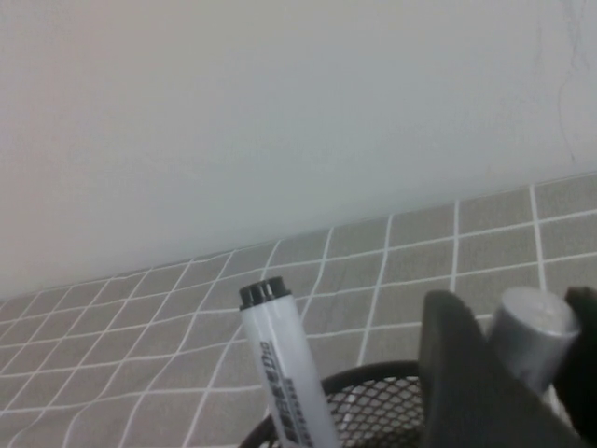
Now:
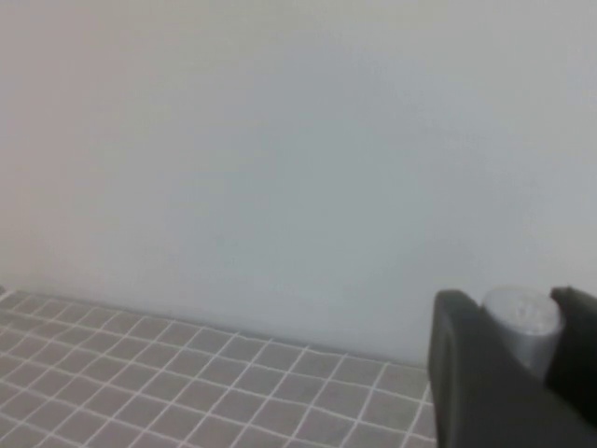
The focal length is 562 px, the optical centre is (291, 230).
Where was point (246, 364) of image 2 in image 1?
[127, 302]
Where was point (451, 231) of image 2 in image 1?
[285, 35]
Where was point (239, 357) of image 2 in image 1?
[119, 298]
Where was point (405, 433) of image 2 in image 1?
[308, 300]
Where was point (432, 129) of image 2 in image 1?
out of view
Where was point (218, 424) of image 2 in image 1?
[95, 371]
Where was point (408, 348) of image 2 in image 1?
[299, 216]
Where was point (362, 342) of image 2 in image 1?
[249, 229]
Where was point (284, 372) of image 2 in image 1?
[170, 294]
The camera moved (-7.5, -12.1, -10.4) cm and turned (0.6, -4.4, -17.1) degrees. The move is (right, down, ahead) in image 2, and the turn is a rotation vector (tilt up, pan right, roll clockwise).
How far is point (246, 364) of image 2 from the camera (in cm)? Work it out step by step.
Match in image 1: (127, 302)
Lens distortion: small
With the camera's turn undone = (127, 302) rotated by (-0.6, 4.4, 17.1) degrees = (158, 262)
Shift in y = 262 - 364 = -102 px
Pixels from centre = 262 - 230 = 32 px
Depth = (focal length * move down - pixels from centre * move ahead) / shift = (562 * (-12.1) - 32 * (-10.4)) / (-102) = (-6800.2 - (-332.8)) / (-102) = -6467.4 / (-102) = 63.4 cm
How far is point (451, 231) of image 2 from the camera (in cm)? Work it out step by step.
Match in image 1: (285, 35)
Lens distortion: small
With the camera's turn undone = (285, 35) rotated by (-0.6, 4.4, 17.1) degrees = (384, 54)
Shift in y = 54 - 231 = -177 px
Pixels from centre = 54 - 230 = -176 px
Depth = (focal length * move down - pixels from centre * move ahead) / shift = (562 * (-12.1) - (-176) * (-10.4)) / (-177) = (-6800.2 - 1830.4) / (-177) = -8630.6 / (-177) = 48.8 cm
